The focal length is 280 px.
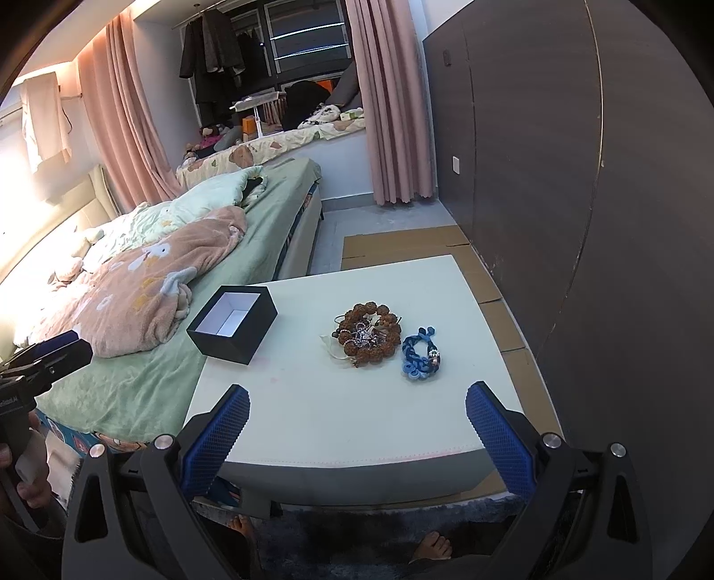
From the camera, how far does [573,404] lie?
0.548 m

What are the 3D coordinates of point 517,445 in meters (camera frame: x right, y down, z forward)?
(0.048, 0.042, 0.064)

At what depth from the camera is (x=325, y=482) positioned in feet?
1.057

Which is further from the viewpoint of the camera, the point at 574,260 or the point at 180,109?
the point at 180,109

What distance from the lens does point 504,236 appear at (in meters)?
0.945

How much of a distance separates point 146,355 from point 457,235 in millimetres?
1502

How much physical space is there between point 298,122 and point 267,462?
2156 mm

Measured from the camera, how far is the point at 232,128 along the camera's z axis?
6.545 feet

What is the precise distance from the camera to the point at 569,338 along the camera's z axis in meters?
0.586

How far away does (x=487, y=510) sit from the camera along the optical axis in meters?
0.476

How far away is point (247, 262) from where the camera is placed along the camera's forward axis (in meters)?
0.672

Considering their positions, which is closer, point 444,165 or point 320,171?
point 444,165

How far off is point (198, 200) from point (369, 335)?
1000mm

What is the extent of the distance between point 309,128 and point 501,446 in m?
1.997

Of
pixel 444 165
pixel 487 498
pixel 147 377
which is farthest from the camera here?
pixel 444 165

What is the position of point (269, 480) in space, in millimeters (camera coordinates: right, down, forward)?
(-127, 254, 326)

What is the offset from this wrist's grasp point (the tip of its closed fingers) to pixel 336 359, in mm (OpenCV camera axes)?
(-30, 39, 249)

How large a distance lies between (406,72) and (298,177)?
38.24 inches

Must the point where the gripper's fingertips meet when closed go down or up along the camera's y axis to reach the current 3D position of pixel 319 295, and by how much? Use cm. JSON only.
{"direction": "up", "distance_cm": 5.5}

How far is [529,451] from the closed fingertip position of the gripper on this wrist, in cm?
8.5

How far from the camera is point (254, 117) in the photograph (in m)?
1.558

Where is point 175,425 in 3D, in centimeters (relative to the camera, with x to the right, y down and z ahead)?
(-27.8, 18.3, 32.3)

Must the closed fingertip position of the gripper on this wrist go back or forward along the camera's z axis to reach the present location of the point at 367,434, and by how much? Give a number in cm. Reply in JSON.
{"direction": "forward", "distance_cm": 15.6}

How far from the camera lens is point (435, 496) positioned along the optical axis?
499 mm

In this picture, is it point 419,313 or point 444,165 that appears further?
point 444,165

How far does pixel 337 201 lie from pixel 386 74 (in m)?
1.000

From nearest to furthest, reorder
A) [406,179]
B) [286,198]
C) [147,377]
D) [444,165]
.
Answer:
[147,377] → [286,198] → [444,165] → [406,179]
